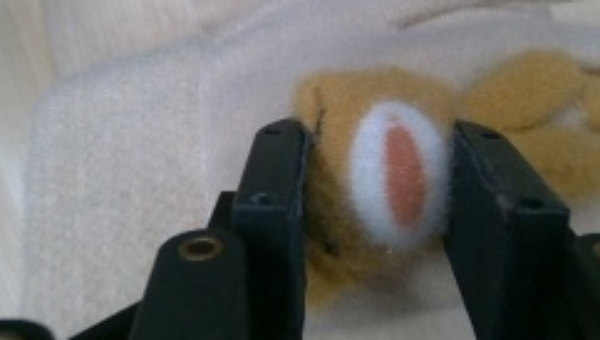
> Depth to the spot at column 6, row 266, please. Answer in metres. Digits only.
0.195
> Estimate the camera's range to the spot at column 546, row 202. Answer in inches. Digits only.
2.8
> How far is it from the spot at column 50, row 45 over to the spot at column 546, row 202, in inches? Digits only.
7.7
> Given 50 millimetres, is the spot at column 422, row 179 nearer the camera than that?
No.
